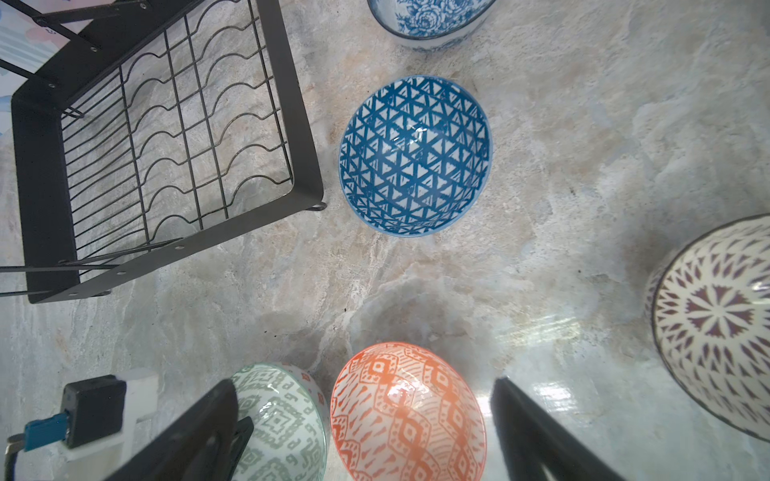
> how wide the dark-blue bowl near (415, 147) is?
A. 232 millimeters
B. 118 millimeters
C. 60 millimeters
B. 118 millimeters
